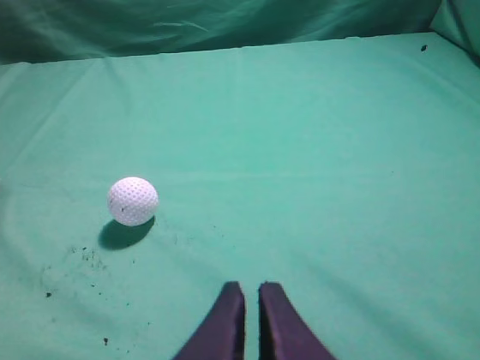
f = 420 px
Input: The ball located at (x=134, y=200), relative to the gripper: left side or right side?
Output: Left
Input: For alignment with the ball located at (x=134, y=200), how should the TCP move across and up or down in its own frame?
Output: Left: 8.3 centimeters / down: 6.7 centimeters
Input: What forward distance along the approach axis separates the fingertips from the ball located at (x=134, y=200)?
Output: Around 19.3 centimeters
